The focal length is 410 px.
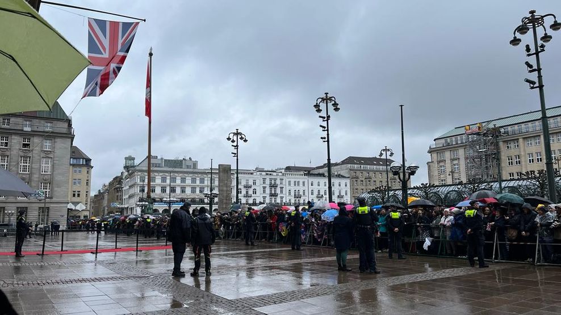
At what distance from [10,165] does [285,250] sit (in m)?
60.1

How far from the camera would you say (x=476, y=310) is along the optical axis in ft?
21.2

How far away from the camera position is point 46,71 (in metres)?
3.65

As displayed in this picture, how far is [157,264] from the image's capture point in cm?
1277

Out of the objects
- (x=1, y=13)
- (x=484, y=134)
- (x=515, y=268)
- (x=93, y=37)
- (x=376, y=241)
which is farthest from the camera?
(x=484, y=134)

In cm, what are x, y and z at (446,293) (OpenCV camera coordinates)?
(317, 262, 780)

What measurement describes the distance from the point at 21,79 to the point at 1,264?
1149 cm

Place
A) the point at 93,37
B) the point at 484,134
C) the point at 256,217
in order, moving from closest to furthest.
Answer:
the point at 93,37
the point at 256,217
the point at 484,134

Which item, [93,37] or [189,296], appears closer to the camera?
[189,296]

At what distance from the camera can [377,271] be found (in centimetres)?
1058

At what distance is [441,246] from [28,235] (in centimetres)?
3653

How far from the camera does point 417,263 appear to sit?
40.6 ft

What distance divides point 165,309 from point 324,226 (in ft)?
41.5

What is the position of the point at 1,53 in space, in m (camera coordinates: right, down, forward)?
(-2.51, -0.94, 3.66)

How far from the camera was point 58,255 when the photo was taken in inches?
632

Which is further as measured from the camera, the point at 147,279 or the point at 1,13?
the point at 147,279

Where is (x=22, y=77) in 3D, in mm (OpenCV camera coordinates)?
(-2395, -742, 3789)

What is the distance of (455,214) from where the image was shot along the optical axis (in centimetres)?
1318

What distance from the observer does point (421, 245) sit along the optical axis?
14.9 m

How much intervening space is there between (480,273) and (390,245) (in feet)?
12.3

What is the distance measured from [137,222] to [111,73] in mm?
24244

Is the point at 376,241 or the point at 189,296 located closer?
the point at 189,296

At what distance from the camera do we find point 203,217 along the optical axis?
10469 mm
